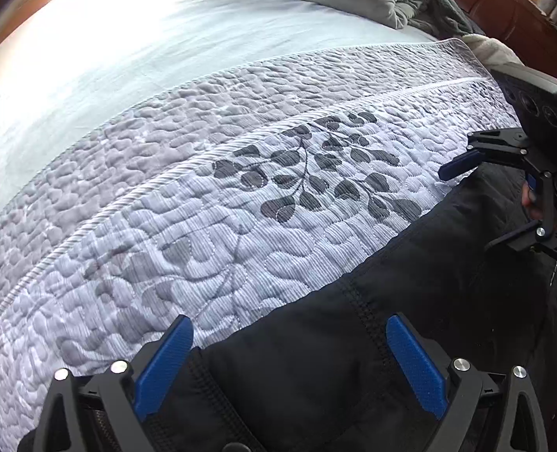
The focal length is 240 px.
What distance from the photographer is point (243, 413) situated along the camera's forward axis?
9.4cm

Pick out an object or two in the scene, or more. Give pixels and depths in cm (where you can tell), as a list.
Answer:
- pale blue sheet (134, 59)
- wooden headboard (525, 31)
- grey-white quilt (251, 223): 15.9 cm

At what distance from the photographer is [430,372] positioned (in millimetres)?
59

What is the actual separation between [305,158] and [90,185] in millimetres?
196

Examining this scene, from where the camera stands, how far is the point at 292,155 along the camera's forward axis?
18.8 centimetres

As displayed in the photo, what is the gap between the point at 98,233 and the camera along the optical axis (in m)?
0.15

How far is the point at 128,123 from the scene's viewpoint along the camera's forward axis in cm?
20.5

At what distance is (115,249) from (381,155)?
9.02 inches

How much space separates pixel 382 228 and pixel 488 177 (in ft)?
0.43

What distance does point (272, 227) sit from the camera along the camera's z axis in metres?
0.16

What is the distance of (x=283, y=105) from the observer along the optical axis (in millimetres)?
218

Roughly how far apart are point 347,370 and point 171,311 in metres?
0.11

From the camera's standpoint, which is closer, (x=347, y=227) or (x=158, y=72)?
(x=347, y=227)

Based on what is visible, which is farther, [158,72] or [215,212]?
[158,72]

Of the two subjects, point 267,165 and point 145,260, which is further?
point 267,165

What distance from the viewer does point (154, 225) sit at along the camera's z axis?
15.4cm

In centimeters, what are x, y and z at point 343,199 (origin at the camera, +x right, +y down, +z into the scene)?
(4.7, -2.0, 17.1)

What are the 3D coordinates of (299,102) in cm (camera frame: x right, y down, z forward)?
(2.0, -12.7, 22.2)
